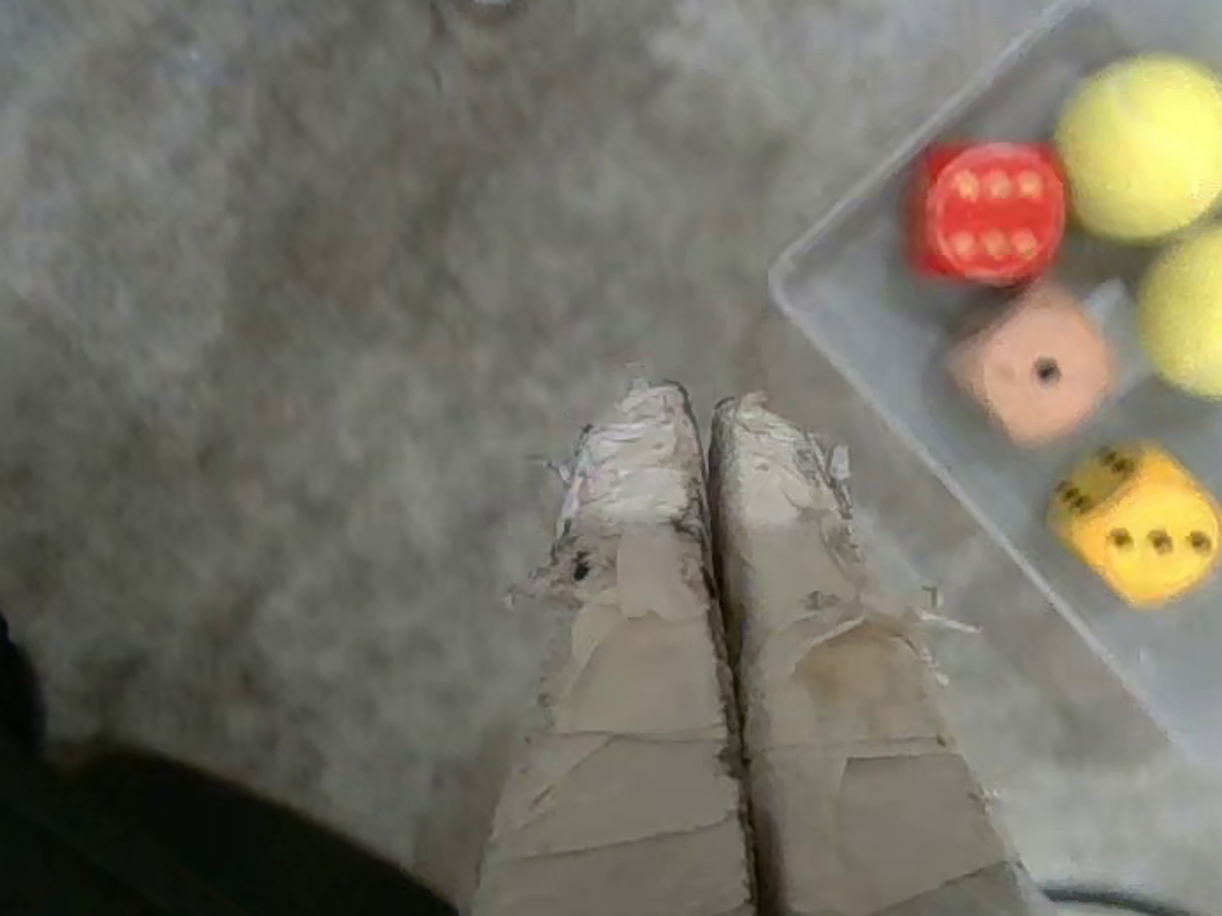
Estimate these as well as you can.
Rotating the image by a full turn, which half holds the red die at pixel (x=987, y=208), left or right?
Right

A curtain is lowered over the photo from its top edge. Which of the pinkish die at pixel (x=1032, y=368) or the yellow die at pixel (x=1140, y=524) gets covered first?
The pinkish die

